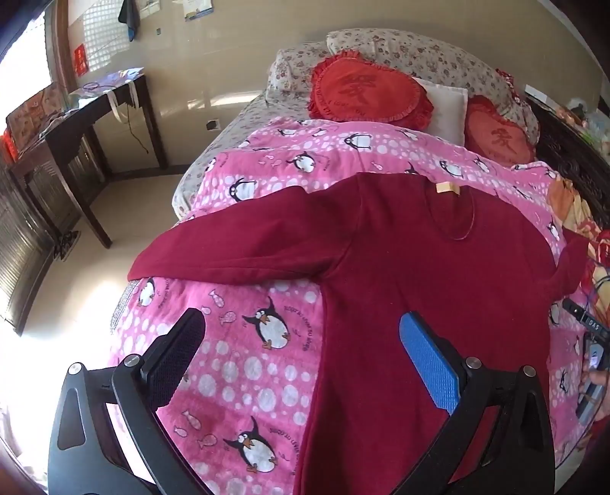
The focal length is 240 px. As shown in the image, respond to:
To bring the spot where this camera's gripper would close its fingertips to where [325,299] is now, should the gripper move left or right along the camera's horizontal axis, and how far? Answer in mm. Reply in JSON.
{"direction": "right", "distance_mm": 26}

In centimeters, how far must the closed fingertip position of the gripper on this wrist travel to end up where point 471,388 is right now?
9.7

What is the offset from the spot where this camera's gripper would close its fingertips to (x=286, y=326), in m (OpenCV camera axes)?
(-0.016, 0.048, 0.112)

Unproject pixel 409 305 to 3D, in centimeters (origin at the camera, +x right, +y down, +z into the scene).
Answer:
(12.7, 6.6, 25.2)

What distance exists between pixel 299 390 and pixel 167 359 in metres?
0.173

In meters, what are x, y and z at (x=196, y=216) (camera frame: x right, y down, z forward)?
(-0.177, -0.055, 0.365)

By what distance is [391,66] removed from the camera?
0.655 meters

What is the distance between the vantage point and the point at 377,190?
32.4 cm

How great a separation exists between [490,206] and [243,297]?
1.331 ft

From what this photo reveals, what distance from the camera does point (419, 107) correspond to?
581 mm

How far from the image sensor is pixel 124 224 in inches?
46.63

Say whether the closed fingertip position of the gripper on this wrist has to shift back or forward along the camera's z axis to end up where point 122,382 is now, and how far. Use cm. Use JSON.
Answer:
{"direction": "back", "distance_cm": 8.0}

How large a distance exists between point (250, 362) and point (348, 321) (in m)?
0.112

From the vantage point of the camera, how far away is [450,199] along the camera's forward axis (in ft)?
1.006

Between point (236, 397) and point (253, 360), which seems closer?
point (236, 397)

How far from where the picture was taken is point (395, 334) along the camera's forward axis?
232mm

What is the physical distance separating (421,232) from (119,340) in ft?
1.483

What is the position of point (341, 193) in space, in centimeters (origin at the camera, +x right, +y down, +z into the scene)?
(5.7, -8.1, 33.0)

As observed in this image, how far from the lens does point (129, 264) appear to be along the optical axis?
38.71 inches

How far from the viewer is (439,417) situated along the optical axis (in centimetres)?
16.8

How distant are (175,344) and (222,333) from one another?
159 millimetres

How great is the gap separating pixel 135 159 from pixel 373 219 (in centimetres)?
194.1

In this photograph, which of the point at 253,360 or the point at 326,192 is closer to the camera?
the point at 253,360

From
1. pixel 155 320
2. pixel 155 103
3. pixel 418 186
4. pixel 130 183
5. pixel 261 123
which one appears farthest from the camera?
pixel 130 183

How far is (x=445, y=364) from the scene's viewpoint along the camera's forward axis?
6.6 cm

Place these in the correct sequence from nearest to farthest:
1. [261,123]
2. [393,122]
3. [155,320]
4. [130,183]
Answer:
[155,320] < [393,122] < [261,123] < [130,183]
